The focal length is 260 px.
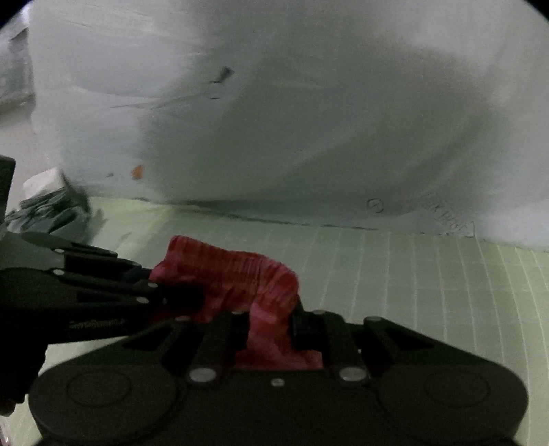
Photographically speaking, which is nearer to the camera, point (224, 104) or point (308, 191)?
point (224, 104)

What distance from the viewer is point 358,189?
39.8 centimetres

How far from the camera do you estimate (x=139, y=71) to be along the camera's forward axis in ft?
0.997

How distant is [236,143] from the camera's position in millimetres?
385

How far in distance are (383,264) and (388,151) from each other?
0.165m

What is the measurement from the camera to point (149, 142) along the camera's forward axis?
16.02 inches

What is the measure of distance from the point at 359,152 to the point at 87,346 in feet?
1.731

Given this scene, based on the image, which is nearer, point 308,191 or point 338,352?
point 338,352

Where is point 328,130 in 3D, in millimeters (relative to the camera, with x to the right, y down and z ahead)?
(67, -151, 337)

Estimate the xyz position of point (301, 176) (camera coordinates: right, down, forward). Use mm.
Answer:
(33, -98, 406)

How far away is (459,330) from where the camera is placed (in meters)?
0.243

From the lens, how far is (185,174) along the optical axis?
1.508 feet

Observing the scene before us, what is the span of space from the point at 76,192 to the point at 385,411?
0.914 metres

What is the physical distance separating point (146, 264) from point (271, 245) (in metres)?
0.247

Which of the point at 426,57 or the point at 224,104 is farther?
the point at 224,104

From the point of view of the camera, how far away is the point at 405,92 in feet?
0.882

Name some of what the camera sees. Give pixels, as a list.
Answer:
- white box (43, 183)
- dark green folded cloth (55, 213)
- red garment (237, 270)

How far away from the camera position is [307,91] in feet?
0.993
